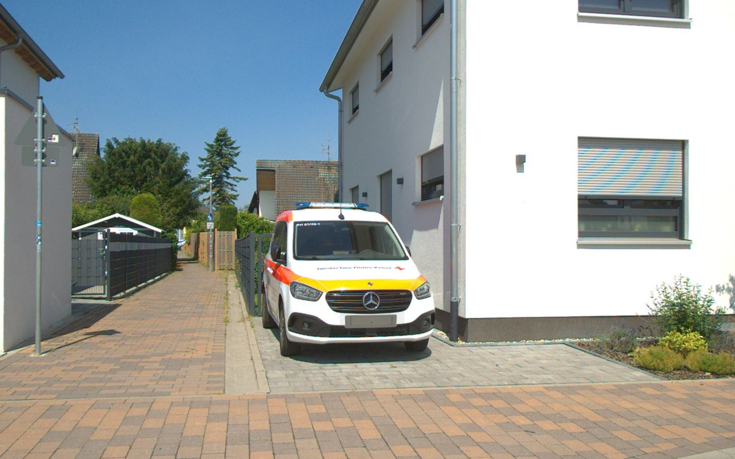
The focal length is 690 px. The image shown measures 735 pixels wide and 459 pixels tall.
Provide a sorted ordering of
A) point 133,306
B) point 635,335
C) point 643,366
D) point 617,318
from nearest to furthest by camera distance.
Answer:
1. point 643,366
2. point 635,335
3. point 617,318
4. point 133,306

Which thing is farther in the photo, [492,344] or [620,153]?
[620,153]

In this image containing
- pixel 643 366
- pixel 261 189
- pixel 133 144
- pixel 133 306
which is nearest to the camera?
pixel 643 366

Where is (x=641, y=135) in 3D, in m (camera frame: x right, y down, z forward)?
(3.85, -1.26, 9.72)

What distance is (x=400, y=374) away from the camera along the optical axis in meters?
7.27

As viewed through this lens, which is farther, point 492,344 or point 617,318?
point 617,318

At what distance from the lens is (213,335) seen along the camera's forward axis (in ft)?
33.8

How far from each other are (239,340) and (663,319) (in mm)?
5688

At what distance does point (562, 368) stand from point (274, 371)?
10.1 ft

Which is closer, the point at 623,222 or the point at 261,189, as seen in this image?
the point at 623,222

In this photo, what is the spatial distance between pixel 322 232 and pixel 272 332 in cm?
182

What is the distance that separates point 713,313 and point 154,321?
8607 millimetres

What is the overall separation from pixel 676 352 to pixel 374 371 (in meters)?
3.29

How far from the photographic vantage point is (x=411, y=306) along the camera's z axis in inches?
300

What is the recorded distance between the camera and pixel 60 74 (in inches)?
845

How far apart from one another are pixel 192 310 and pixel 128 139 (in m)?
32.5

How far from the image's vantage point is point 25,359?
25.8 feet

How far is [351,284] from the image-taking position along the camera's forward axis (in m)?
7.62

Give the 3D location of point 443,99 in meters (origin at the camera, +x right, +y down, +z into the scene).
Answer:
(1.14, -1.87, 10.47)

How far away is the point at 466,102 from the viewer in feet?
30.8

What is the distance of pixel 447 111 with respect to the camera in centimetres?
1020

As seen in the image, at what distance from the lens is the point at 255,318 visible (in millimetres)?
11975

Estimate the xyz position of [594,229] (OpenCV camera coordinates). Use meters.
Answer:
(3.22, 0.00, 9.80)
